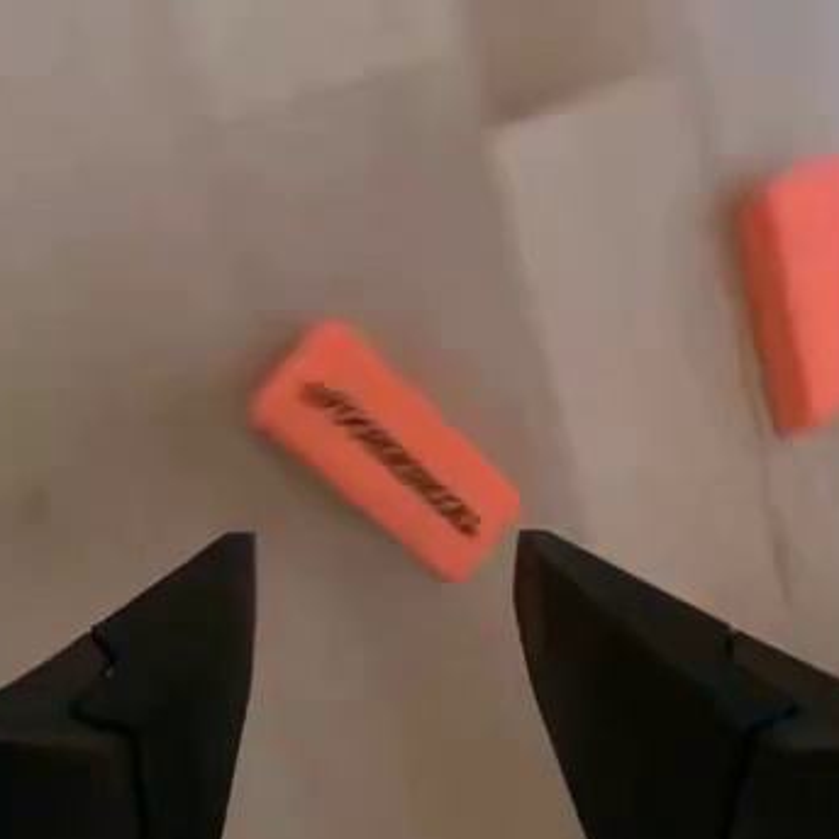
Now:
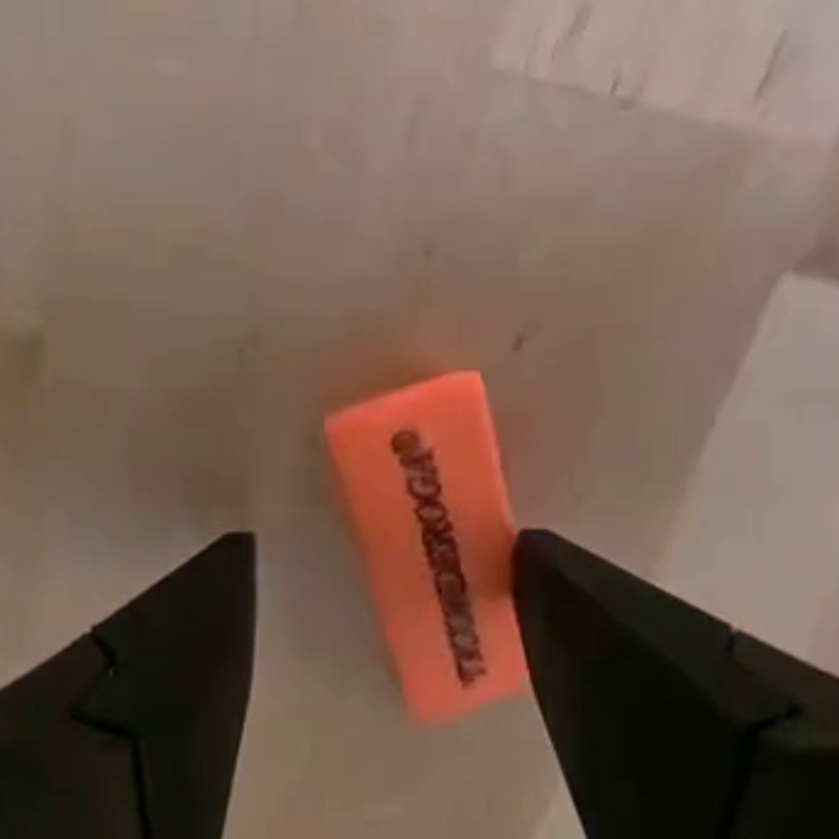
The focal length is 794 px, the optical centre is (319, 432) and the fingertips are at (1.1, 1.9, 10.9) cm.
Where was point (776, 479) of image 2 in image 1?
[590, 269]
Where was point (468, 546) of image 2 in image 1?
[413, 440]
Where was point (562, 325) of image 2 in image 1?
[370, 260]
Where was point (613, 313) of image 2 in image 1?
[398, 232]
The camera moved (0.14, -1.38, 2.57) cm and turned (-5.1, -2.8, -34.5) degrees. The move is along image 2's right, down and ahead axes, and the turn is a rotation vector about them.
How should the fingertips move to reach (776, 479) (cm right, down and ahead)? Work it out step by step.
Match in image 1: (590, 269)
Lens distortion: small
Corrected for the turn = (590, 269) rotated by (5.1, 2.8, 34.5) degrees = (703, 396)
Parallax in y = 396 − 479 = -83 px
Pixels from centre = 396 − 432 = -36 px
Depth = (focal length × move down − pixels from centre × move ahead) ÷ parallax = (794 × (-1.38) − (-36) × 2.57) ÷ (-83) = (-1095.72 − (-92.52)) ÷ (-83) = -1003.2 ÷ (-83) = 12.1 cm
Right of the camera = (x − centre x) × depth ÷ focal length = (776 − 319) × 12.1 ÷ 794 = 7.0 cm
Down from the camera = (y − centre y) × depth ÷ focal length = (479 − 432) × 12.1 ÷ 794 = 0.7 cm
From the fingertips = (right, down, depth) − fingertips = (7.0, 0.7, 12.1) − (1.1, 1.9, 10.9) = (5.9, -1.2, 1.2) cm
Would the fingertips close on that exact spot? no
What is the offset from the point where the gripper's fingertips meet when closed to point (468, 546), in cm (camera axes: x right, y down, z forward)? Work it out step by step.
Match in image 1: (413, 440)
Lens distortion: small
Corrected for the turn = (413, 440) rotated by (5.1, 2.8, 34.5) degrees = (450, 437)
Parallax in y = 437 − 546 = -109 px
Pixels from centre = 437 − 432 = 5 px
Depth = (focal length × move down − pixels from centre × move ahead) ÷ parallax = (794 × (-1.38) − 5 × 2.57) ÷ (-109) = (-1095.72 − 12.85) ÷ (-109) = -1108.57 ÷ (-109) = 10.2 cm
Right of the camera = (x − centre x) × depth ÷ focal length = (468 − 319) × 10.2 ÷ 794 = 1.9 cm
Down from the camera = (y − centre y) × depth ÷ focal length = (546 − 432) × 10.2 ÷ 794 = 1.5 cm
From the fingertips = (right, down, depth) − fingertips = (1.9, 1.5, 10.2) − (1.1, 1.9, 10.9) = (0.8, -0.4, -0.7) cm
Would the fingertips close on that exact spot? yes
